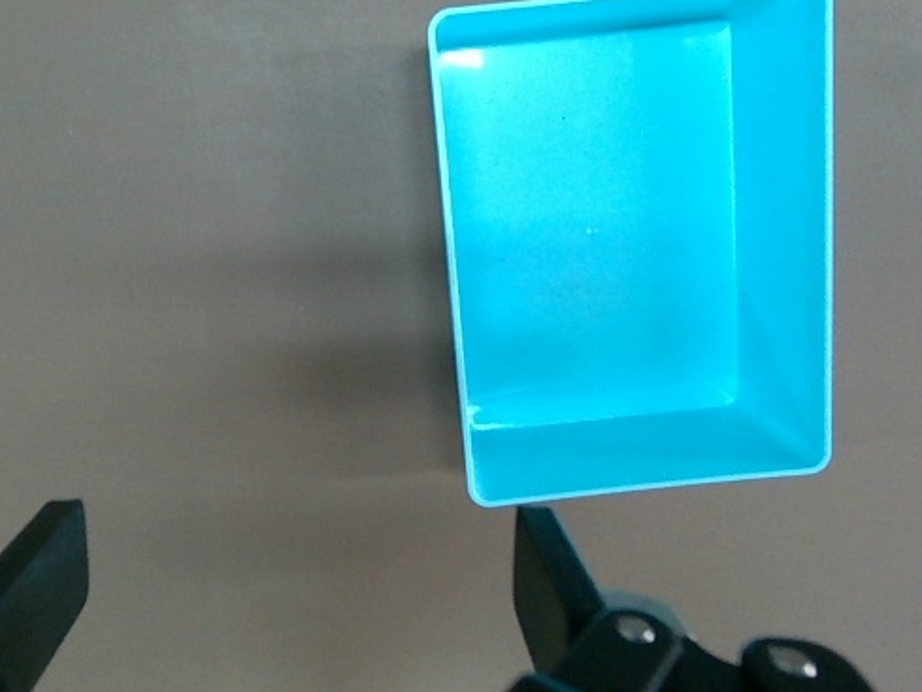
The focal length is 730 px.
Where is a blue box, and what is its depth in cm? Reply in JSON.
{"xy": [638, 134], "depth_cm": 54.7}
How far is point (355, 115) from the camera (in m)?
0.549
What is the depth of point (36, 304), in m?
0.571
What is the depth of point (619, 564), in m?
0.601
